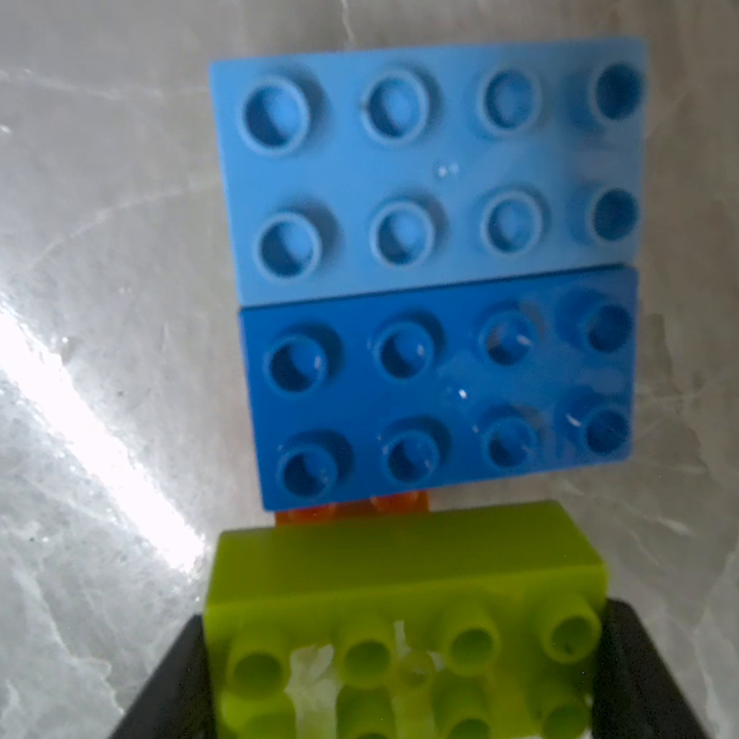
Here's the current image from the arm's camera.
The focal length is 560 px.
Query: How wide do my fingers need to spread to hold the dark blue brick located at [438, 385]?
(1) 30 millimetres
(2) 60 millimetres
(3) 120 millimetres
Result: 1
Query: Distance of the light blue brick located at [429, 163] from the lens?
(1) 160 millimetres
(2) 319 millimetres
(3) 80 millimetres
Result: 3
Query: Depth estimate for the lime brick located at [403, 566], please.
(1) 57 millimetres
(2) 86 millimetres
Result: 2
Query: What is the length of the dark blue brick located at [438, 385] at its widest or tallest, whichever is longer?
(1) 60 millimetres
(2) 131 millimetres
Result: 1
